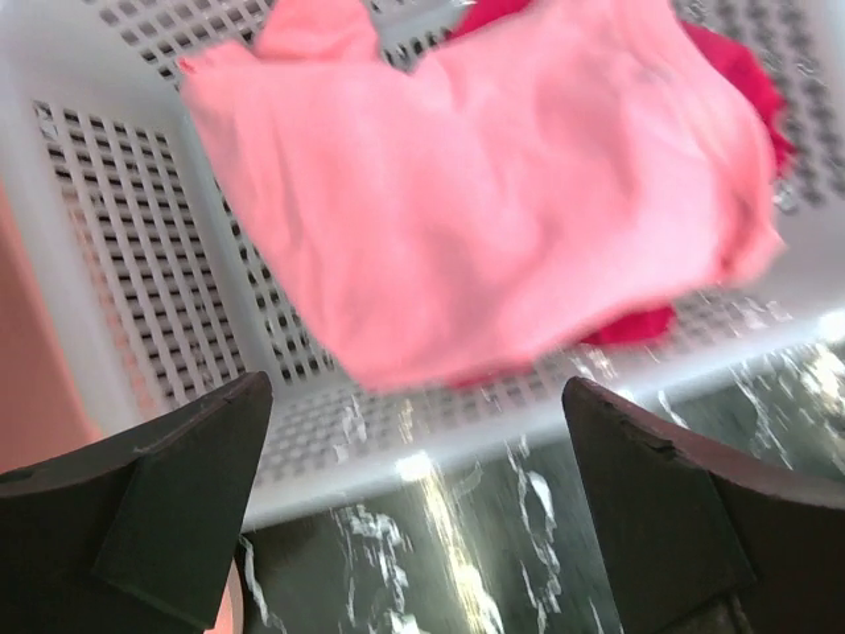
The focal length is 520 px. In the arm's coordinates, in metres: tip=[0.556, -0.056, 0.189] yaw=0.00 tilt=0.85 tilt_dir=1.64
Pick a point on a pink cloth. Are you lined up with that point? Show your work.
Pink cloth: at (564, 175)
Spot straight below the gripper: (434, 363)
Gap right in the image ≈ 0.054 m
Gap up in the image ≈ 0.080 m
Image right, in the arm's axes = (cos(yaw), sin(yaw)) = (cos(0.00), sin(0.00)) = (1.000, 0.000)
Image up, in the arm's axes = (-sin(yaw), cos(yaw)) = (0.000, 1.000)
Move = gap right · image right + gap up · image up = 0.054 · (1.000, 0.000) + 0.080 · (0.000, 1.000) = (0.054, 0.080) m
Goal = tip + move = (0.556, -0.056) + (0.054, 0.080) = (0.610, 0.024) m
Distance to move = √(0.054² + 0.080²) = 0.097 m
Lined up (within 0.02 m)? 0.097 ≥ 0.02, so no
